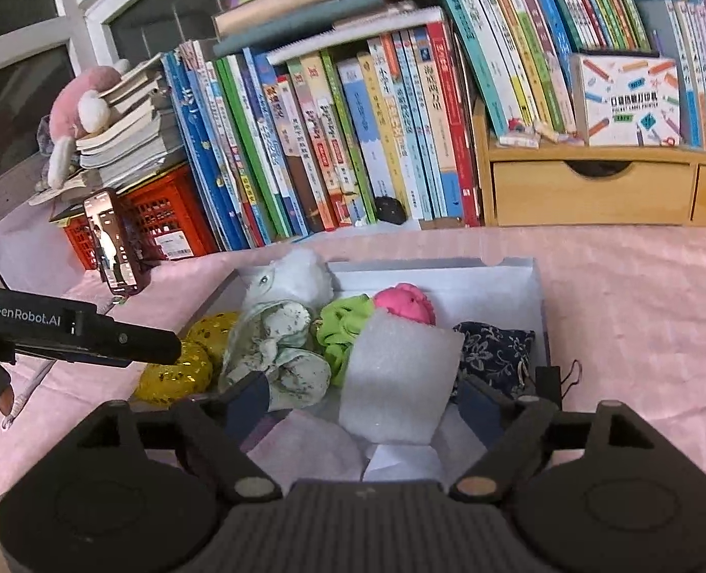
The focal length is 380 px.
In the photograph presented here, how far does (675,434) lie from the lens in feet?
0.510

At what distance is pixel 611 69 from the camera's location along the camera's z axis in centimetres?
26.1

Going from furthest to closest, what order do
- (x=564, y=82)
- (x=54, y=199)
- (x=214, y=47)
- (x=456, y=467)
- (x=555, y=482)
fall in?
(x=54, y=199) > (x=214, y=47) > (x=564, y=82) > (x=456, y=467) > (x=555, y=482)

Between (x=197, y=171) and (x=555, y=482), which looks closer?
(x=555, y=482)

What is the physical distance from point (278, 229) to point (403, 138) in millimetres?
213

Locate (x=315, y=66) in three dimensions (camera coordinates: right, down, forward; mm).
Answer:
(-45, -248, 377)

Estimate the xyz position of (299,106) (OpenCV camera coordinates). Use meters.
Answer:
(-0.065, -0.213, 0.413)

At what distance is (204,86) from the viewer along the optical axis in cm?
39.3

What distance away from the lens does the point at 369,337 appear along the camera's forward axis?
0.197 m

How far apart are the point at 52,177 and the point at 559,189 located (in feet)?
2.264

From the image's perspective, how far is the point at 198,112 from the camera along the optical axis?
409 mm

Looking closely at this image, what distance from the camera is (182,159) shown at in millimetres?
460

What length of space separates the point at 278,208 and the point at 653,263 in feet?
1.474

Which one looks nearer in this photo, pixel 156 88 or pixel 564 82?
pixel 564 82

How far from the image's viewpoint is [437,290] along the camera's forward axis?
12.62 inches

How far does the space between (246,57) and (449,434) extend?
0.433m

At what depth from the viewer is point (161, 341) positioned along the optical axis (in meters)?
0.180

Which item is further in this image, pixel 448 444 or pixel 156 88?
pixel 156 88

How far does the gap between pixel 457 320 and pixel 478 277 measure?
44 millimetres

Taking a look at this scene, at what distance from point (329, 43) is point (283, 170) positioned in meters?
0.171

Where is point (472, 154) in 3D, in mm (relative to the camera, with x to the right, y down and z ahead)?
(126, -141, 374)

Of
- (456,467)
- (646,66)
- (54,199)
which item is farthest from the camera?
(54,199)

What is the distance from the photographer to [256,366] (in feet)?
0.775
